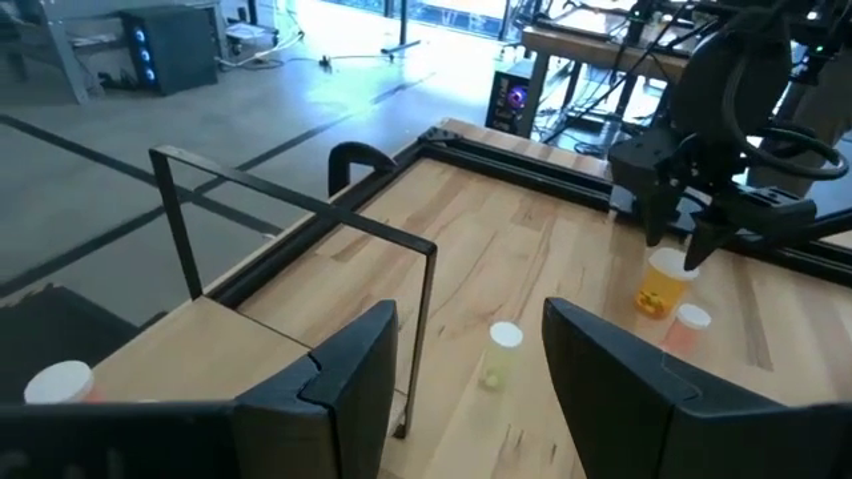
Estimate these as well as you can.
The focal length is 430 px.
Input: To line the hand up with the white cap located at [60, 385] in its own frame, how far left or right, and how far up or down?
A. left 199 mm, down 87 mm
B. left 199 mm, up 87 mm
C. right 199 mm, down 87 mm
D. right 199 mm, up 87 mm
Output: A
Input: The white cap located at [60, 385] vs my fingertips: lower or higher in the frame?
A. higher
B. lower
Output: B
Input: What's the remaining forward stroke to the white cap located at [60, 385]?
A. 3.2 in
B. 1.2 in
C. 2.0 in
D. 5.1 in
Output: A
